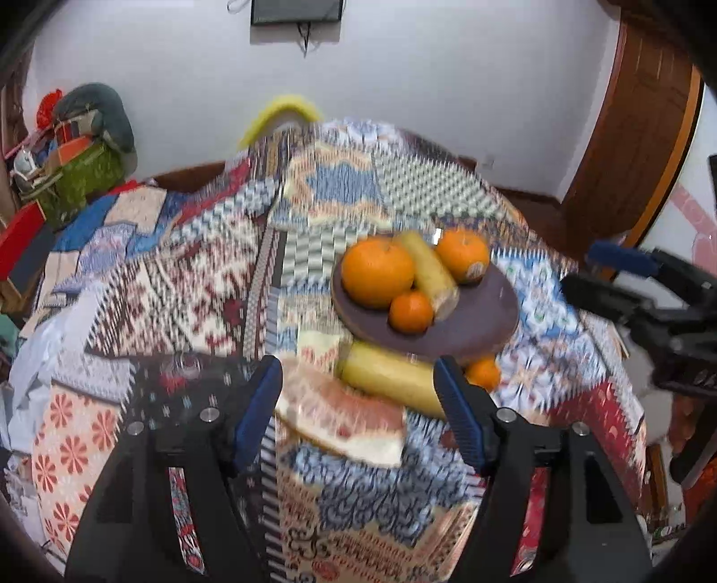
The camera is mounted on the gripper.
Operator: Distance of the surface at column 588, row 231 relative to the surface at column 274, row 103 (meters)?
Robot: Roughly 2.249 m.
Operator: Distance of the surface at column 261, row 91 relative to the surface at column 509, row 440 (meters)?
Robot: Roughly 1.459 m.
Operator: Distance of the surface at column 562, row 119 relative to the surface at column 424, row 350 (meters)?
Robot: Roughly 2.132 m.
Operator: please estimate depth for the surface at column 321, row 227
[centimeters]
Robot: About 34.2 cm from the camera.
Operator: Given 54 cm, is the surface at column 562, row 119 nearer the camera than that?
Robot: No.
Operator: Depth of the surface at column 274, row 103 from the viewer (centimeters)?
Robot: It's roughly 107.1 cm from the lens.
